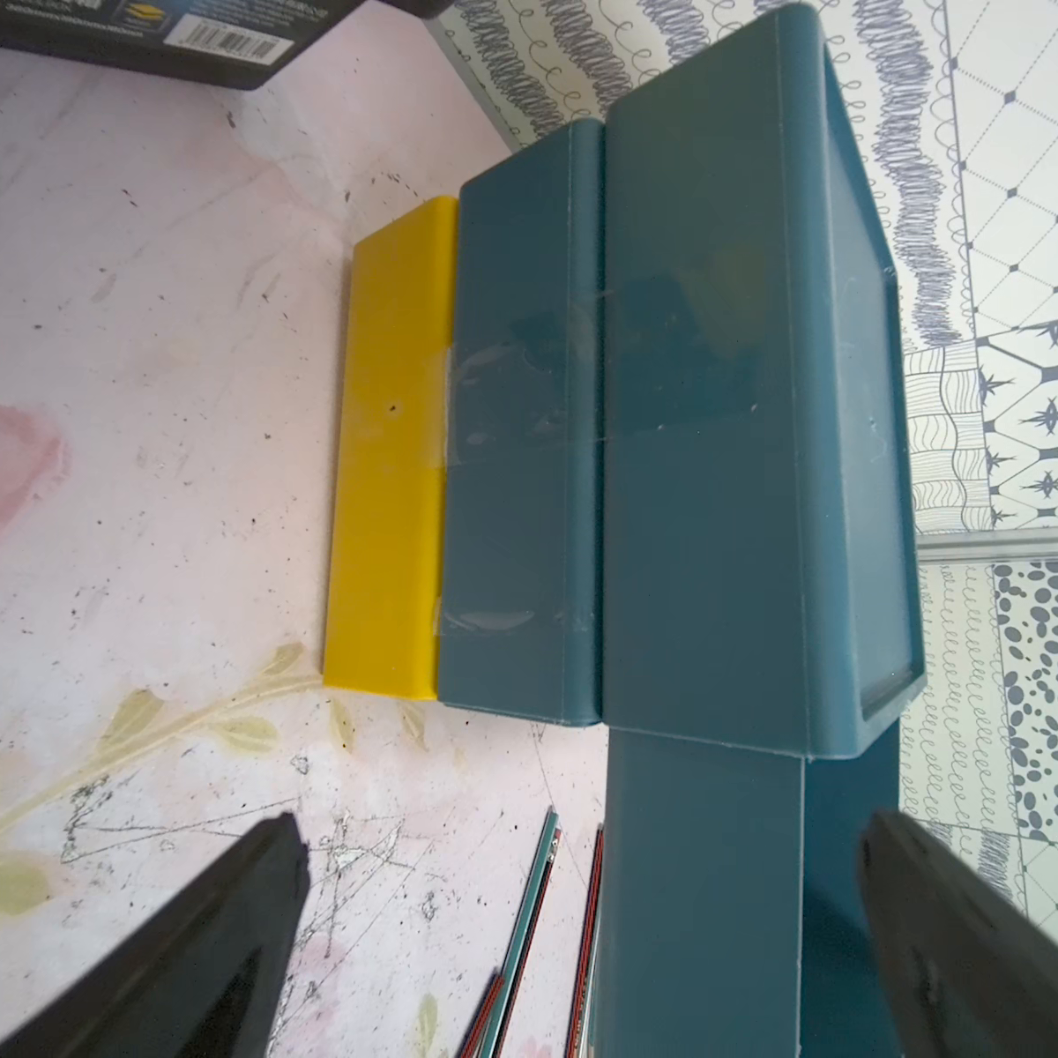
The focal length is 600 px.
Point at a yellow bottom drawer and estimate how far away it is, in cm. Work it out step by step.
Location: (391, 459)
Edges: (379, 694), (402, 216)
Span in pixels = √((402 - 379)² + (694 - 216)²) = 479 px
Real span ≈ 19.5 cm
Depth = focal length · real span / span in pixels = 600 · 19.5 / 479 = 24.4 cm
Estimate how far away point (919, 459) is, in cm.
70.5
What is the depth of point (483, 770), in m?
0.353
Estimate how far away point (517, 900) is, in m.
0.366
